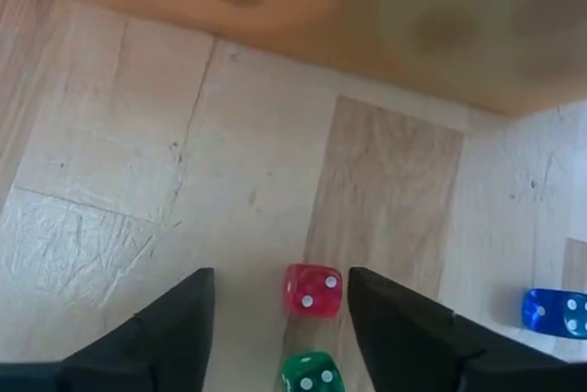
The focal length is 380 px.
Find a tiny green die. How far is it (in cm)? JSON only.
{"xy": [313, 383], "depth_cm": 9.9}
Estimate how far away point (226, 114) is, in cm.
11.8
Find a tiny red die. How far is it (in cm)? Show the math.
Pixel: (311, 290)
Edge pixels: (312, 265), (312, 316)
Apparent size = 316 - 265 = 51 px
True size: about 1.4 cm
Distance = focal length * true size / apparent size = 380 * 1.4 / 51 = 10.4 cm
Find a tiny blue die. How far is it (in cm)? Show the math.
Pixel: (560, 313)
Edge pixels: (558, 336), (563, 291)
Apparent size = sqrt((563 - 558)^2 + (336 - 291)^2) = 45 px
True size: about 1.4 cm
Distance = focal length * true size / apparent size = 380 * 1.4 / 45 = 11.8 cm
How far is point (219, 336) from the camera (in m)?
0.110
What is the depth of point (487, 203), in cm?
12.7
